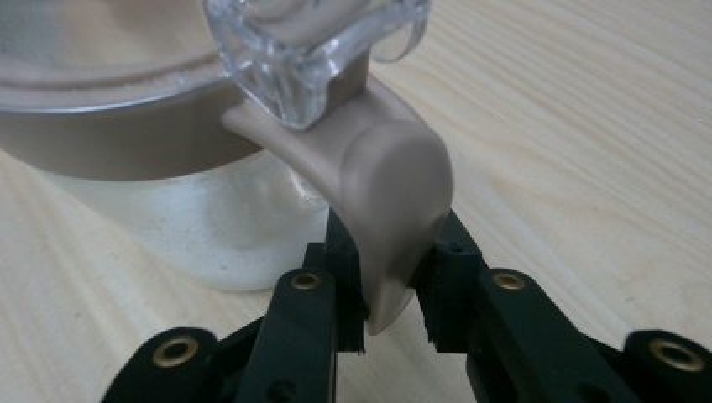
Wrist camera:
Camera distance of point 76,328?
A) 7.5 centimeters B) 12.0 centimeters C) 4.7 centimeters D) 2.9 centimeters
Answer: B
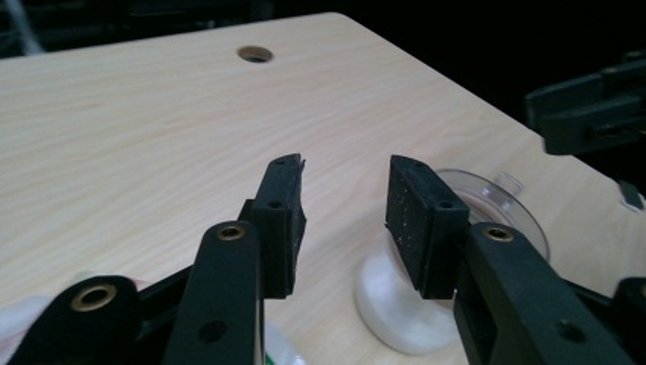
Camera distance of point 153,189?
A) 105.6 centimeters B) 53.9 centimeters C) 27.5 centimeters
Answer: C
